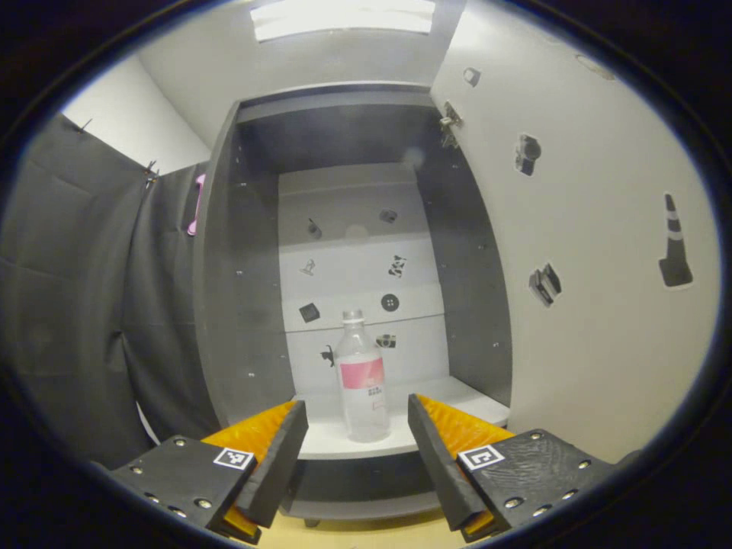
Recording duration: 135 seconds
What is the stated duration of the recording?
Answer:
The stated duration of the recording is 135 seconds.
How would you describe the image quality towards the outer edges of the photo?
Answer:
The image shows wide-angle distortion, with the corners darkened to black.
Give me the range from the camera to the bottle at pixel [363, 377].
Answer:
26.8 cm
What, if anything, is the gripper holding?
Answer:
The gripper is open and is not holding anything.
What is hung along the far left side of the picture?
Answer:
Dark fabric curtains
